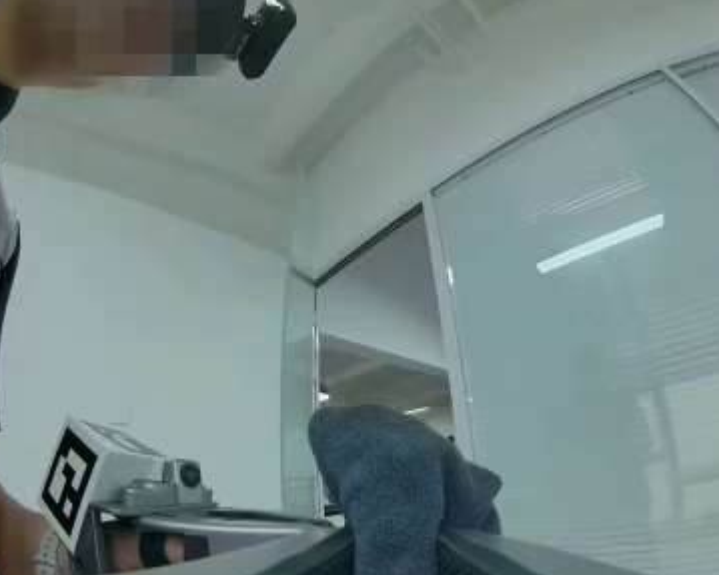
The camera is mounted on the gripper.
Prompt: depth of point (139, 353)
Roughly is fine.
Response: Approximately 4 feet.

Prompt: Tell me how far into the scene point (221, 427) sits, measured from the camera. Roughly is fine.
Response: Approximately 4 feet.

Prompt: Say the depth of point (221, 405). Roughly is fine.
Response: Approximately 4 feet.

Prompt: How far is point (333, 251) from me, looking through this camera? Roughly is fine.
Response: Approximately 6 feet.

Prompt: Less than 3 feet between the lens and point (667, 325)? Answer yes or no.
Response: Yes.

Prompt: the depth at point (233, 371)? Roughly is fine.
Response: Approximately 5 feet.

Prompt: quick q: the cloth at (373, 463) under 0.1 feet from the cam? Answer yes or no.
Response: No.

